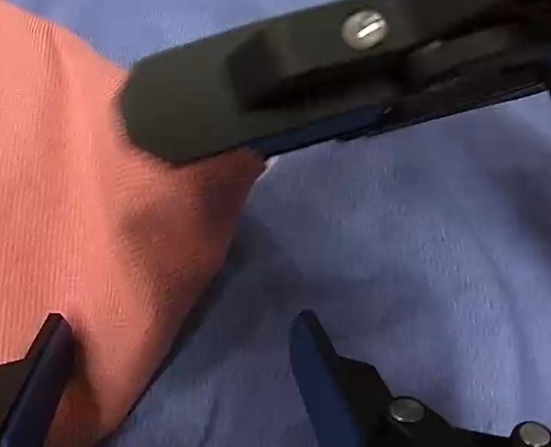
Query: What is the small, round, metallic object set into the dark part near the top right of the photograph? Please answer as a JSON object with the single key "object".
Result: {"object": "screw"}
Query: How far does the camera sit from the blue bedspread near 414,280? Answer in cm. Number only.
Result: 15.4
Query: How far do you reckon the blue bedspread near 414,280 is from the spot at 193,154? Answer in cm. Number only.
Result: 11.0
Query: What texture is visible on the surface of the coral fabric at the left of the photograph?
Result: The coral fabric has a texture of fine, closely spaced parallel lines.
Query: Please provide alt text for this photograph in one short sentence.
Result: Dark gripper parts appear close to a coral cloth lying on blue fabric.
